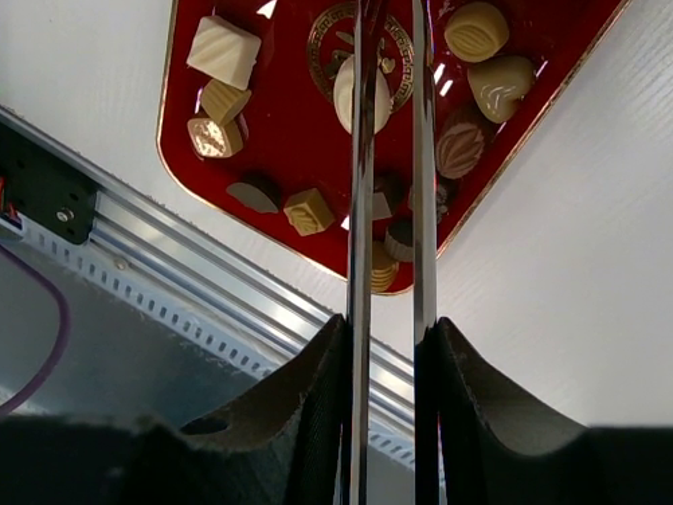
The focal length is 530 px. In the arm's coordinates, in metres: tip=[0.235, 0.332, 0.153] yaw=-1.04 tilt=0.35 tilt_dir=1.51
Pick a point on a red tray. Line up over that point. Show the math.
Red tray: pixel (558, 10)
Going straight down, the gripper lands at: (472, 139)
Error right in the picture ≈ 0.027 m
Error up in the picture ≈ 0.055 m
Picture right, in the arm's axes = (cos(yaw), sin(yaw)) = (cos(-1.04), sin(-1.04)) = (0.506, -0.862)
Picture up, in the arm's axes = (-sin(yaw), cos(yaw)) = (0.862, 0.506)
Move = error right * picture right + error up * picture up = 0.027 * (0.506, -0.862) + 0.055 * (0.862, 0.506) = (0.061, 0.005) m
Goal = tip + move = (0.235, 0.332) + (0.061, 0.005) = (0.296, 0.337) m
Length of the move = sqrt(0.061^2 + 0.005^2) = 0.061 m
Lined up before the move (within 0.02 m)? 0.061 >= 0.02, so no
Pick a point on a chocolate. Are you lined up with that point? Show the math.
Chocolate: pixel (254, 191)
Going straight down, the gripper lands at: (472, 139)
Error right in the picture ≈ -0.122 m
Error up in the picture ≈ -0.051 m
Picture right, in the arm's axes = (cos(yaw), sin(yaw)) = (cos(-1.04), sin(-1.04)) = (0.506, -0.862)
Picture up, in the arm's axes = (-sin(yaw), cos(yaw)) = (0.862, 0.506)
Move = error right * picture right + error up * picture up = -0.122 * (0.506, -0.862) + (-0.051) * (0.862, 0.506) = (-0.106, 0.079) m
Goal = tip + move = (0.235, 0.332) + (-0.106, 0.079) = (0.129, 0.411) m
Length of the move = sqrt((-0.106)^2 + 0.079^2) = 0.132 m
Lined up (within 0.02 m)? 0.132 >= 0.02, so no
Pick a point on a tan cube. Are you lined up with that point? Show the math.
Tan cube: pixel (308, 211)
Going straight down, the gripper lands at: (472, 139)
Error right in the picture ≈ -0.089 m
Error up in the picture ≈ -0.058 m
Picture right, in the arm's axes = (cos(yaw), sin(yaw)) = (cos(-1.04), sin(-1.04)) = (0.506, -0.862)
Picture up, in the arm's axes = (-sin(yaw), cos(yaw)) = (0.862, 0.506)
Move = error right * picture right + error up * picture up = -0.089 * (0.506, -0.862) + (-0.058) * (0.862, 0.506) = (-0.095, 0.047) m
Goal = tip + move = (0.235, 0.332) + (-0.095, 0.047) = (0.140, 0.379) m
Length of the move = sqrt((-0.095)^2 + 0.047^2) = 0.106 m
Lined up (within 0.02 m)? 0.106 >= 0.02, so no
